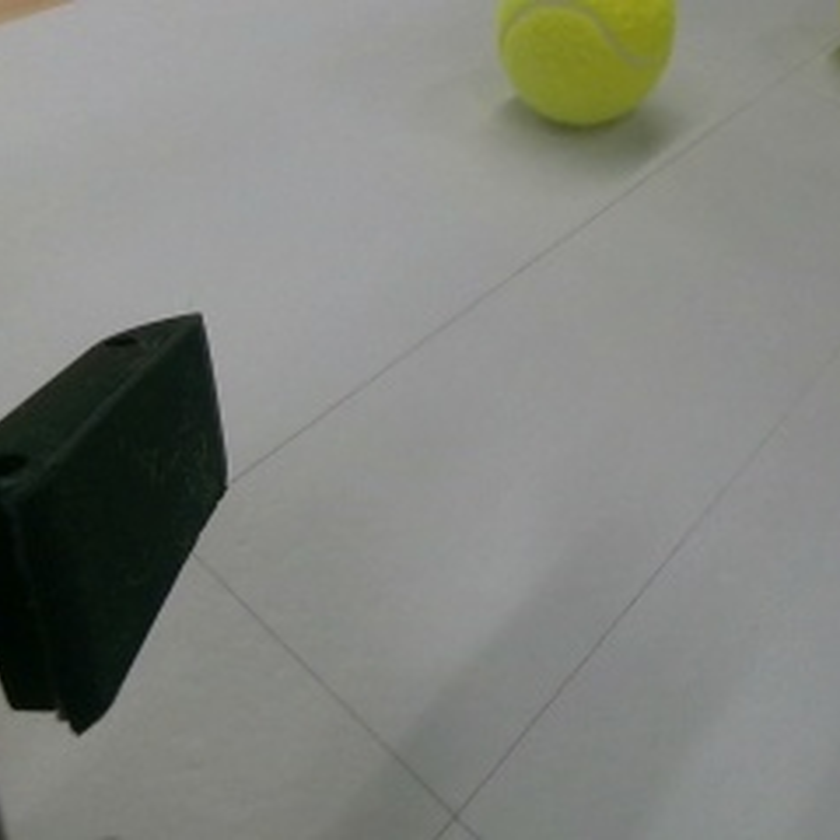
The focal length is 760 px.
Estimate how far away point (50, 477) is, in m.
0.065
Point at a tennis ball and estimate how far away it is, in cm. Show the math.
Pixel: (582, 47)
Edge pixels: (505, 63), (663, 63)
Size in the image = 663 - 505 = 158 px
Actual size ~ 5.6 cm
Distance from the camera = focal length * actual size / size in the image = 760 * 5.6 / 158 = 26.9 cm
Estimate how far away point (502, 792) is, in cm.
14.0
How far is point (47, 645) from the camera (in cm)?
6.8
